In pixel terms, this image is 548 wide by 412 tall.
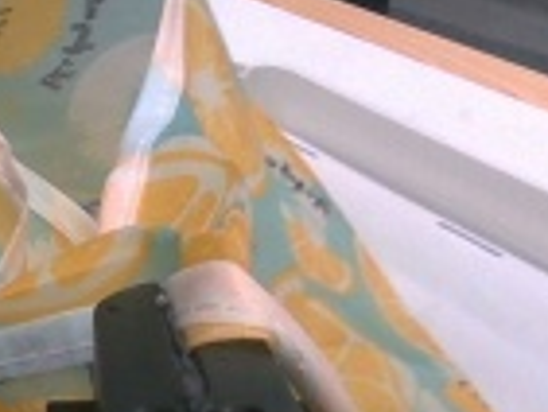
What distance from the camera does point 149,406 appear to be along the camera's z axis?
80mm

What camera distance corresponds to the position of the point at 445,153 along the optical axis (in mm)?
442

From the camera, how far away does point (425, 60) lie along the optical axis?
2.003ft

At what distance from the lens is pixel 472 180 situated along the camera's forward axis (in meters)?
0.437

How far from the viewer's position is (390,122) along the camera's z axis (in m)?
0.458

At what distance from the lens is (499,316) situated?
1.305ft

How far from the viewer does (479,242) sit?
436 millimetres
